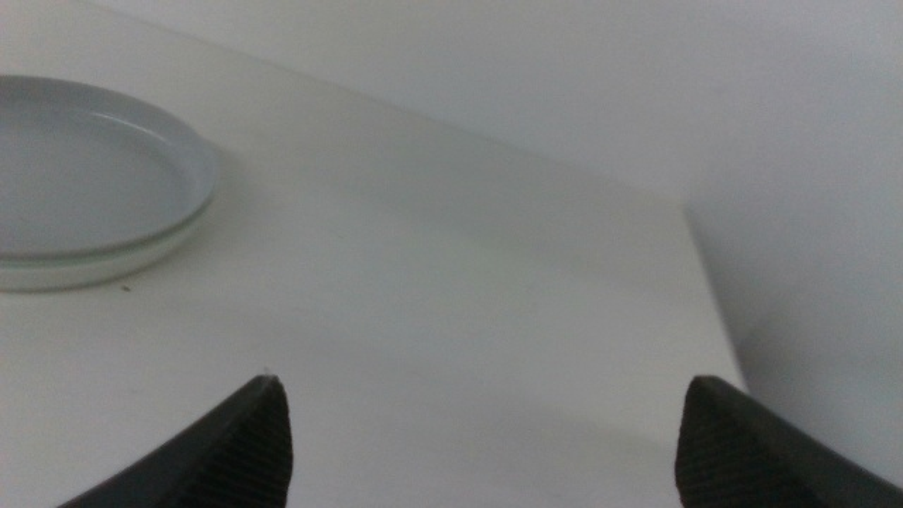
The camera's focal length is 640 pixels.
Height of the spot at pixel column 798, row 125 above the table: 4 in.
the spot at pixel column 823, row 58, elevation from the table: 7 in.
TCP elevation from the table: 6 in.
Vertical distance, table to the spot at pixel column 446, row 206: 0 in.
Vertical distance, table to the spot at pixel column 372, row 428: 0 in.
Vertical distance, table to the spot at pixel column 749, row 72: 5 in.
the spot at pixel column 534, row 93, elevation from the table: 2 in.
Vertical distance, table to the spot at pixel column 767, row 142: 3 in.
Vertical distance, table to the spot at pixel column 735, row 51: 6 in.
